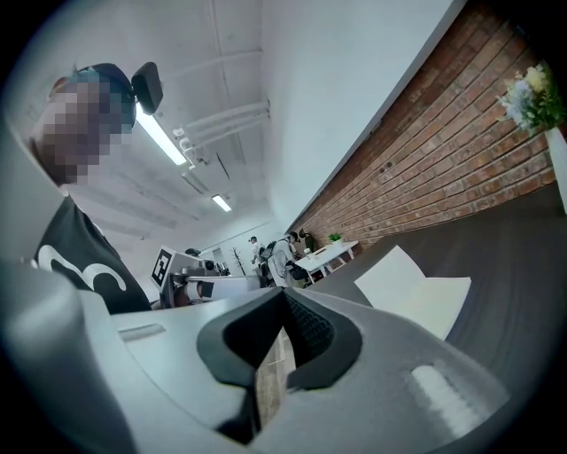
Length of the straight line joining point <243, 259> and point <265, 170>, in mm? 3151 millimetres
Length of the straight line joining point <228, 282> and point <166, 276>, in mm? 96 millimetres
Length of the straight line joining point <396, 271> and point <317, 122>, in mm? 1122 millimetres
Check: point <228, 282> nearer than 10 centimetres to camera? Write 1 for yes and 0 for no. 0
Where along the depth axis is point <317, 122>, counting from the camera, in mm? 916 millimetres
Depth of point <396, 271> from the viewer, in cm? 31.6 centimetres
